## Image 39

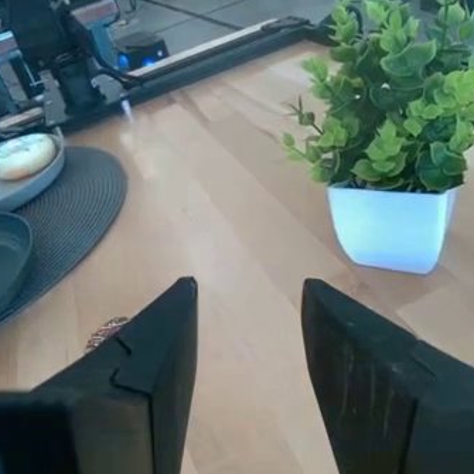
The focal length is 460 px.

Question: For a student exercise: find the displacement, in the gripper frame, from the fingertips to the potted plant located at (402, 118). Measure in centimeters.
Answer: 8.4 centimetres right, 2.8 centimetres up and 13.6 centimetres forward, relative to the hand.

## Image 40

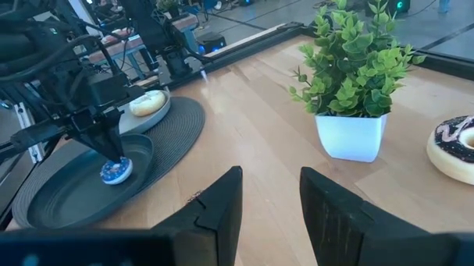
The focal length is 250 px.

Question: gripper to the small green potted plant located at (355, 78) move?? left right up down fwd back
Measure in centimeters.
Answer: About 8.4 centimetres right, 2.8 centimetres up and 13.6 centimetres forward.

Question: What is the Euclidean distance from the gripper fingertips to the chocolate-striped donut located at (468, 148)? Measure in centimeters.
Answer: About 22.1 centimetres straight-line.

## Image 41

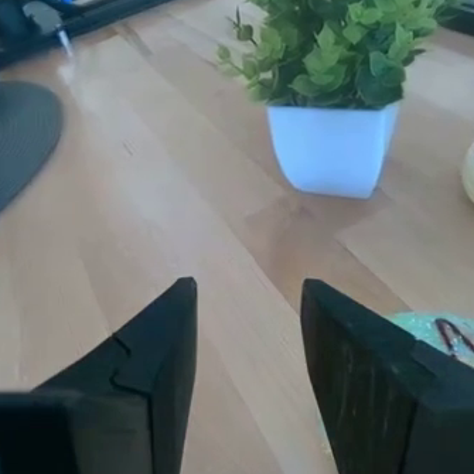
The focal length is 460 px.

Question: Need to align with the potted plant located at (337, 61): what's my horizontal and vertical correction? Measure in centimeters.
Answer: Move 4.8 centimetres right and 5.4 centimetres up to align with the potted plant located at (337, 61).

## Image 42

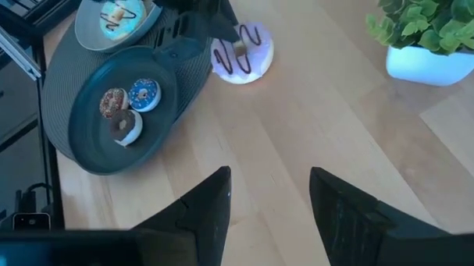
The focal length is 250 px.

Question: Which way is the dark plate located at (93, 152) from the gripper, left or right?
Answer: Left, as far as I can tell.

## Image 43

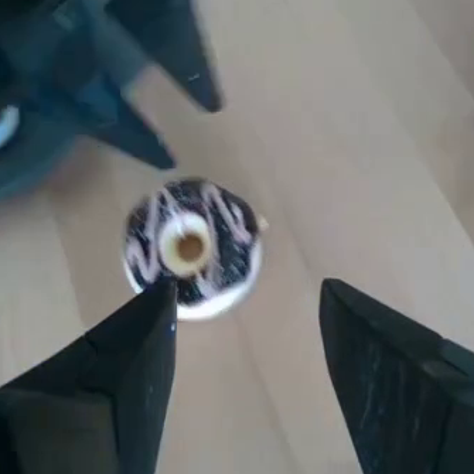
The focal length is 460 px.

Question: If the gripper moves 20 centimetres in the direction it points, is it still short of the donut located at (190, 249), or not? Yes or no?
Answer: no

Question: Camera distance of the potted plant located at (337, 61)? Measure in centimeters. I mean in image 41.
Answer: 21.2 centimetres, roughly.

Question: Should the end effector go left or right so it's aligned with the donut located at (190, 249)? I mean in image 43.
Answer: Looks like left.

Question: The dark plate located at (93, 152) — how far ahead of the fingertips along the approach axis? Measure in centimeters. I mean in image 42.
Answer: I'd say 23.7 centimetres.

